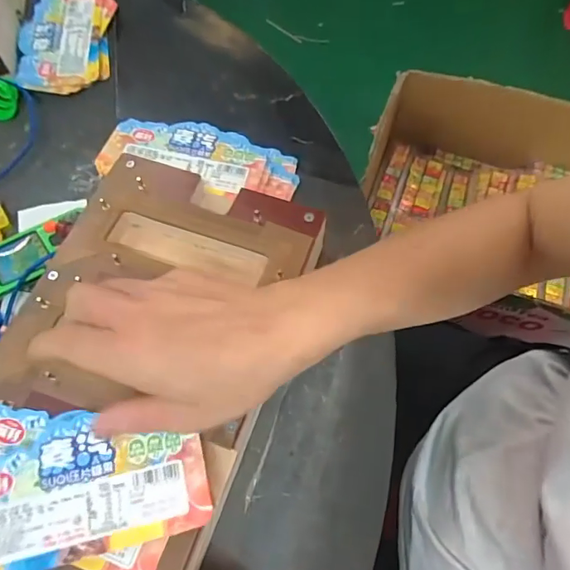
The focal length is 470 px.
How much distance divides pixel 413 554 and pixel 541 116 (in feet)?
2.390

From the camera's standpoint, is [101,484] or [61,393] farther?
[61,393]

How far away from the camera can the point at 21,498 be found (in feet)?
0.889

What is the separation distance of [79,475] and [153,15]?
512mm

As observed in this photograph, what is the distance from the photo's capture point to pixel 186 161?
0.445 m

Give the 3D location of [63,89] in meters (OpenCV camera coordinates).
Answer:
(-0.230, -0.202, 0.489)

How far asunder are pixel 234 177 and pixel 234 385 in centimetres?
24.6

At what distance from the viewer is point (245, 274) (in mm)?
358

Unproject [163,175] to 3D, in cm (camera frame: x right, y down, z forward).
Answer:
(-10.0, -9.0, 38.7)

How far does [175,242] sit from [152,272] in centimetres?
4.3

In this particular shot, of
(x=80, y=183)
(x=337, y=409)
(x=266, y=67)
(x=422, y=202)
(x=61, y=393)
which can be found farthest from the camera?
(x=422, y=202)

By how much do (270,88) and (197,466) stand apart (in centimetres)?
39.2

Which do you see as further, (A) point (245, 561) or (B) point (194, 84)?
(B) point (194, 84)

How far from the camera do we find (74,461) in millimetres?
279

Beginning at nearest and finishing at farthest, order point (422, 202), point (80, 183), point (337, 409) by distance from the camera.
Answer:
point (337, 409), point (80, 183), point (422, 202)

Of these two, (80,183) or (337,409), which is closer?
(337,409)

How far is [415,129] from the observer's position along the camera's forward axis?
2.756 ft

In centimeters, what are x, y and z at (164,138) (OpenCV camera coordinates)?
(-11.7, -14.2, 45.7)

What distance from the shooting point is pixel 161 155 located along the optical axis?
1.464 feet

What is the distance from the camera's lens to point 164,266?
353 millimetres

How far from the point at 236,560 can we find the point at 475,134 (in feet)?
2.580

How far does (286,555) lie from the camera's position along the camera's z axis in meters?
0.317

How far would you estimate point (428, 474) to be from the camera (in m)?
0.402
